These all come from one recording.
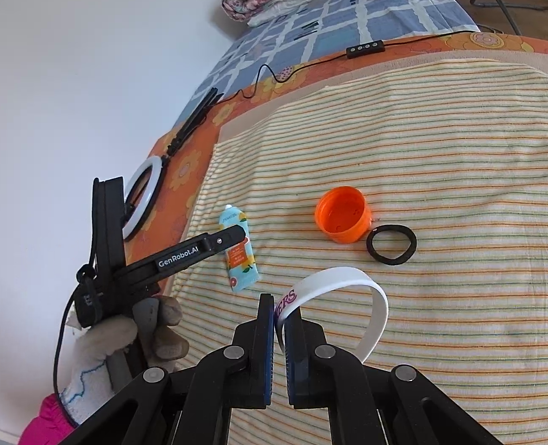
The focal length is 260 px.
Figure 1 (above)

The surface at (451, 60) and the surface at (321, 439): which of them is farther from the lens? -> the surface at (451, 60)
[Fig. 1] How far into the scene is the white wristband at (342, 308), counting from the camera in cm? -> 19.5 cm
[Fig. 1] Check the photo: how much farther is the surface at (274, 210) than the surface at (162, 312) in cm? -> 7.5 cm
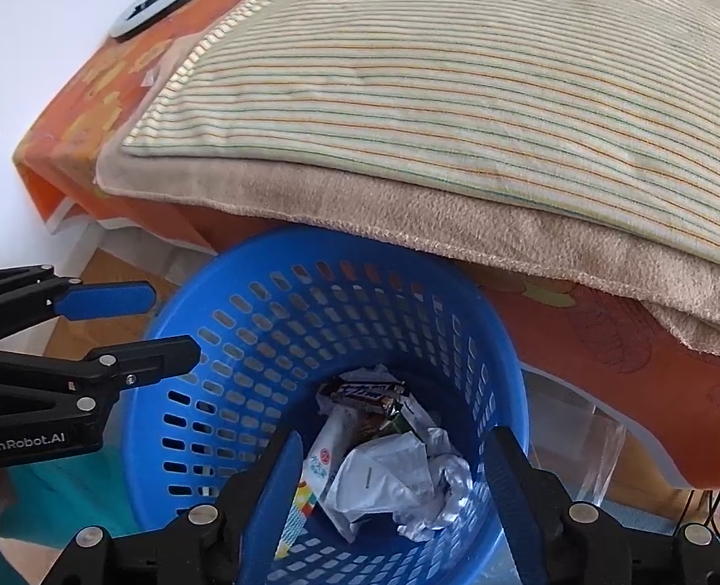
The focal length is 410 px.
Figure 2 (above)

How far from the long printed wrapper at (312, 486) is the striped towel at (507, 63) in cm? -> 34.0 cm
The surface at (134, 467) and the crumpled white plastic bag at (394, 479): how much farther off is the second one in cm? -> 10.9 cm
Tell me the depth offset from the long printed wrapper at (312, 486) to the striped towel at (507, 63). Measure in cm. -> -12.5 cm
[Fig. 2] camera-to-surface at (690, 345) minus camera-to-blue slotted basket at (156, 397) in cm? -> -13.8 cm
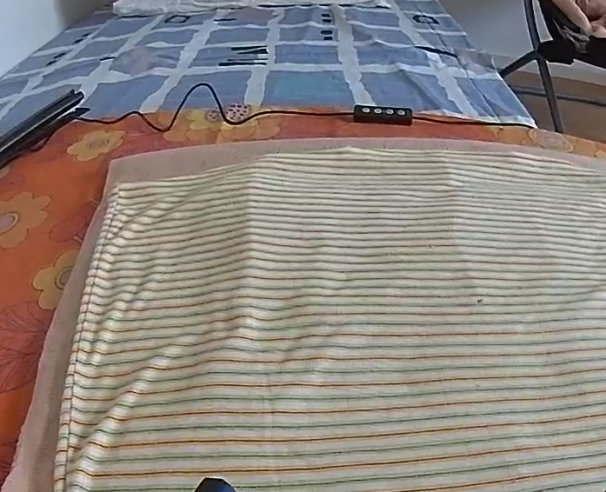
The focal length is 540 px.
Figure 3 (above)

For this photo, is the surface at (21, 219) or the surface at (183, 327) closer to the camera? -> the surface at (183, 327)
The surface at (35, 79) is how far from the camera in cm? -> 89.8 cm
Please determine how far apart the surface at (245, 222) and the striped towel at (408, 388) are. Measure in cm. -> 18.7 cm
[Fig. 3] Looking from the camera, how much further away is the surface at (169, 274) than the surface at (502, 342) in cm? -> 5.8 cm
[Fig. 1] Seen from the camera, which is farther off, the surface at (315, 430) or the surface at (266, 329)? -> the surface at (315, 430)
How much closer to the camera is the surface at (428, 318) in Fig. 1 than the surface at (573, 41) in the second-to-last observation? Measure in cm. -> 3.7 cm
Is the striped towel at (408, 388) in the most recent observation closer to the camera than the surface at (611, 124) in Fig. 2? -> no
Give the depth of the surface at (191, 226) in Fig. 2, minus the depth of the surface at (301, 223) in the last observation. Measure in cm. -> -7.8 cm
